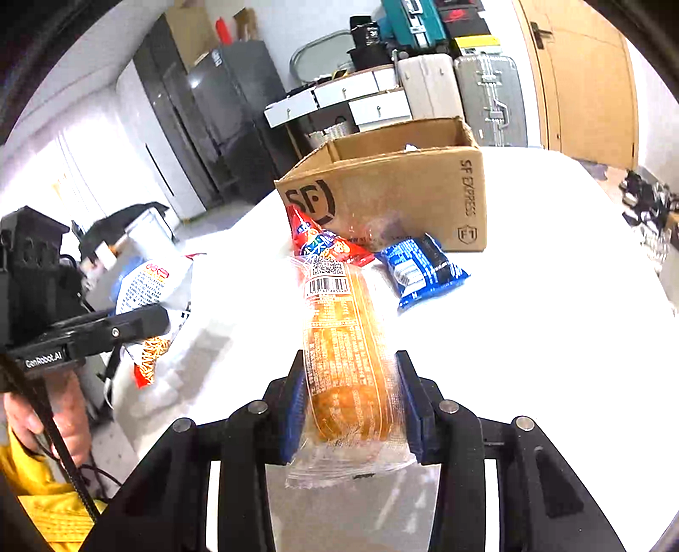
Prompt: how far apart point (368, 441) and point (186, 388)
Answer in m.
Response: 0.229 m

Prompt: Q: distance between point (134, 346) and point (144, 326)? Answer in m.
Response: Just about 0.018 m.

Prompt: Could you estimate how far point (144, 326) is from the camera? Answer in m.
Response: About 0.125 m from the camera.

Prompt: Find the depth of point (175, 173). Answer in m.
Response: I'd estimate 2.538 m.

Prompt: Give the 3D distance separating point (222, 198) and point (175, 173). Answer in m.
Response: They're about 0.878 m apart.

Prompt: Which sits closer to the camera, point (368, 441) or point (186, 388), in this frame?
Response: Point (368, 441) is nearer the lens.

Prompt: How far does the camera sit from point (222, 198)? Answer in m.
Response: Point (222, 198) sits about 2.672 m away.

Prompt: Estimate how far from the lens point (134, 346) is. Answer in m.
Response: Estimated at 0.124 m.

